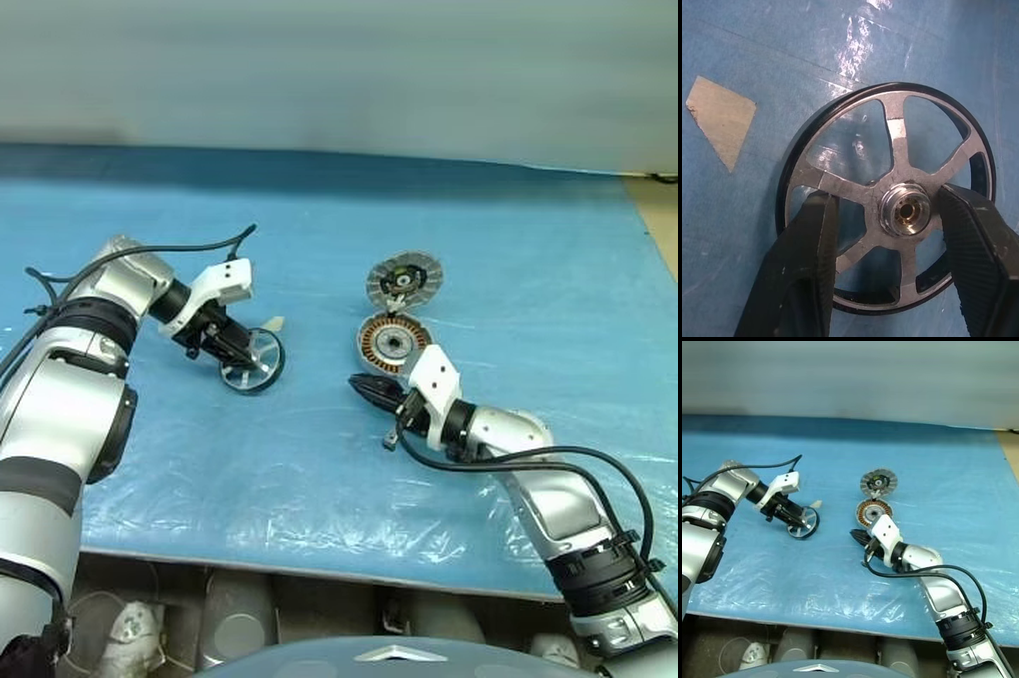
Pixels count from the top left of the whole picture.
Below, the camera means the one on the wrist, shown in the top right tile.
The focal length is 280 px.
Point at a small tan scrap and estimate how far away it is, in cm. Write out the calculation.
Pixel: (720, 125)
Edge pixels: (690, 112), (745, 138)
Size in pixels = √((745 - 690)² + (138 - 112)²) = 61 px
True size ≈ 2.1 cm
Depth = focal length × true size / size in pixels = 280 × 2.1 / 61 = 9.6 cm
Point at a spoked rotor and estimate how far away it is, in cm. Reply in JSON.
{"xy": [897, 132], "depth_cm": 9.9}
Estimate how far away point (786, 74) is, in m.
0.117
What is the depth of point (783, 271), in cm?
6.4
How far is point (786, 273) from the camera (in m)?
0.063
